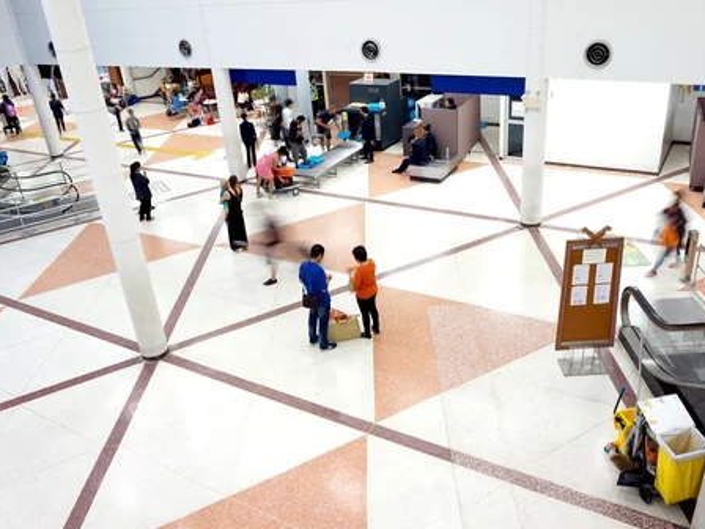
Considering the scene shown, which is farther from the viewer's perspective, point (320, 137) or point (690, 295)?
point (320, 137)

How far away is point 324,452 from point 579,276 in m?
3.30

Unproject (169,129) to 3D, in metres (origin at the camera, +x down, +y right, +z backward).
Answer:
(-4.42, -6.03, -20.09)

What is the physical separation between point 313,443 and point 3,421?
382 centimetres

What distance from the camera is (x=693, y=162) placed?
1196 cm

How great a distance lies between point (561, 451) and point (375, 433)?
6.13ft

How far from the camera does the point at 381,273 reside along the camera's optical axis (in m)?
9.69

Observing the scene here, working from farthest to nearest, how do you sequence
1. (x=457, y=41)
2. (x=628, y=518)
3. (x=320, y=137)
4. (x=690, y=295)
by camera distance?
1. (x=320, y=137)
2. (x=457, y=41)
3. (x=690, y=295)
4. (x=628, y=518)

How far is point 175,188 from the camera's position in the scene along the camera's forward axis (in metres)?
14.6

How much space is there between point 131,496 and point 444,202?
8.36 metres

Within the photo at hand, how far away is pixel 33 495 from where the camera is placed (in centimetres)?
616

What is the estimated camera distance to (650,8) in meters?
8.30

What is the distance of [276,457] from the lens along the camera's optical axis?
6270 millimetres

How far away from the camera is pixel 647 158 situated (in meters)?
13.0

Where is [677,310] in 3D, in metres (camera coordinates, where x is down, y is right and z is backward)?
(0.59, 4.10, -7.68)

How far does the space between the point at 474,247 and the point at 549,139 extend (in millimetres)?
5158

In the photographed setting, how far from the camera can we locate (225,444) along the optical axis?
21.3ft

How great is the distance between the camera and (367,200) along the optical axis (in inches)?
504

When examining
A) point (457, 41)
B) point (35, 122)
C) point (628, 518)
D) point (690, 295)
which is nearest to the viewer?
point (628, 518)

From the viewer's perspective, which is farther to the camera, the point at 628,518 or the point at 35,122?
the point at 35,122

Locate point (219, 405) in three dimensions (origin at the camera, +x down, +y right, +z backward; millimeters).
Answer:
(1632, -1540, -7079)

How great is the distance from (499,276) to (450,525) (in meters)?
4.68

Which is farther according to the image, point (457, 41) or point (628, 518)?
point (457, 41)
